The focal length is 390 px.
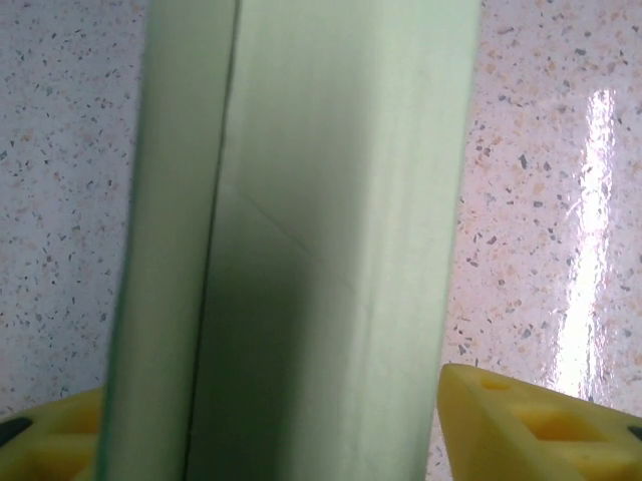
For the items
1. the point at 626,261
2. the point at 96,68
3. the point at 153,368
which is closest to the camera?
the point at 153,368

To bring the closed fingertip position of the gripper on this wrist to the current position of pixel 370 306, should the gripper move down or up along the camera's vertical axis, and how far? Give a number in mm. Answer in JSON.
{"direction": "up", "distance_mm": 24}

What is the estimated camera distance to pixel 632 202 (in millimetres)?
149

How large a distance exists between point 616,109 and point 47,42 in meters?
0.259

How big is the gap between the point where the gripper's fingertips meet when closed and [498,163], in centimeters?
11.5

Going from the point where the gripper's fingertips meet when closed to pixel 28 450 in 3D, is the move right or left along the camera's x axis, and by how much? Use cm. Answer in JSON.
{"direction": "left", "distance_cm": 4.5}

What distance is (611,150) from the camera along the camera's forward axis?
0.151 meters

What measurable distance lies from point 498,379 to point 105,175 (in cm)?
18.4

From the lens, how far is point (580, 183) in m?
0.152

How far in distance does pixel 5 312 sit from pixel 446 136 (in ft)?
0.735

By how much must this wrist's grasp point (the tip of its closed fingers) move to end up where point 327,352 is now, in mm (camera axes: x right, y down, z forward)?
(0, -17, -34)

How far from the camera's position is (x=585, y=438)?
63 millimetres

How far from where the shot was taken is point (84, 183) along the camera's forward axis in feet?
0.612

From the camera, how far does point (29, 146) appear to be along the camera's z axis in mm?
192

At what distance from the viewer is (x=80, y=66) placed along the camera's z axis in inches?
7.44

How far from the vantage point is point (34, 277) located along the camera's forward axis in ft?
0.621

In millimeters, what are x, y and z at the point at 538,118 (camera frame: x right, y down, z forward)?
(87, -49, 155)

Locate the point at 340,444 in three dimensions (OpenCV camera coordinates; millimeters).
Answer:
(3, 31, 59)

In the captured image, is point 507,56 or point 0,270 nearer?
point 507,56

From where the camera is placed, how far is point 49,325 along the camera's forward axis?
187 mm

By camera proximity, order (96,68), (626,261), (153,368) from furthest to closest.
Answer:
1. (96,68)
2. (626,261)
3. (153,368)

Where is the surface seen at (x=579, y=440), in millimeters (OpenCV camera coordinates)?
(43, 34, 65)

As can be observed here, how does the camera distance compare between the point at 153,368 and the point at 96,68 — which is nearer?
the point at 153,368

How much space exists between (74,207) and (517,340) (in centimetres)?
20.7

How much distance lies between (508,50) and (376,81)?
0.129 metres

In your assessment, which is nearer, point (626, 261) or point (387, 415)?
point (387, 415)
